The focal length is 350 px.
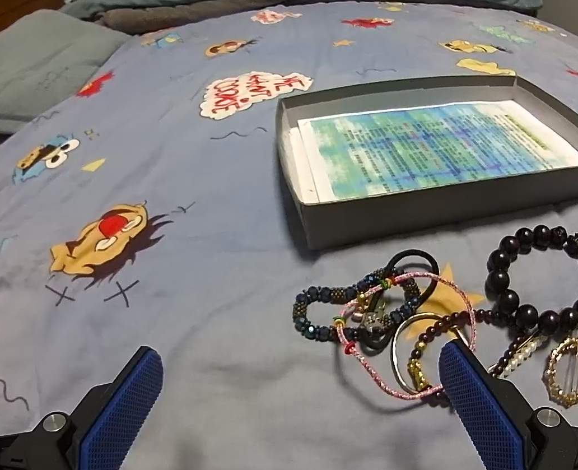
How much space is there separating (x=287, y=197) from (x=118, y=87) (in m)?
0.512

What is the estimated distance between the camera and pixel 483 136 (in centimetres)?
28.9

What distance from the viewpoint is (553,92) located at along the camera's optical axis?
362mm

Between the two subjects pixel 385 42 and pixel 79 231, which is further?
pixel 385 42

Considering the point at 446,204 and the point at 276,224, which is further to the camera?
the point at 276,224

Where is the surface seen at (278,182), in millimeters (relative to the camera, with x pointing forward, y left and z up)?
(281, 9, 43)

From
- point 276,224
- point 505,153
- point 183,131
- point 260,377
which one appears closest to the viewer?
point 260,377

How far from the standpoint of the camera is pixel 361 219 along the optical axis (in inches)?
8.00

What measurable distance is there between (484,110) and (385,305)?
0.285 metres

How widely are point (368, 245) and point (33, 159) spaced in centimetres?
49.7

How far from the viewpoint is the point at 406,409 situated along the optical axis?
0.147 m

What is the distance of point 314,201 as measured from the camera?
254 millimetres

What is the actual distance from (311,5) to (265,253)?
105.9cm

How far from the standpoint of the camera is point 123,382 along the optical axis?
3.22 inches

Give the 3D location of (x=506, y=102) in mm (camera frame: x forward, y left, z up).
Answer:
(335, -259, 164)

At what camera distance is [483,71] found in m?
0.419

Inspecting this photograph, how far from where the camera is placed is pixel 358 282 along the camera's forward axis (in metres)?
0.195

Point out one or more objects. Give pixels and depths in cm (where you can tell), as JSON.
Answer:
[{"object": "gold oval hoop", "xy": [572, 372]}, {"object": "black bead bracelet", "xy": [544, 277]}, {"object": "pink cord bracelet", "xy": [406, 330]}, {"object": "shallow grey box", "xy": [465, 212], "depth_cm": 20.7}]
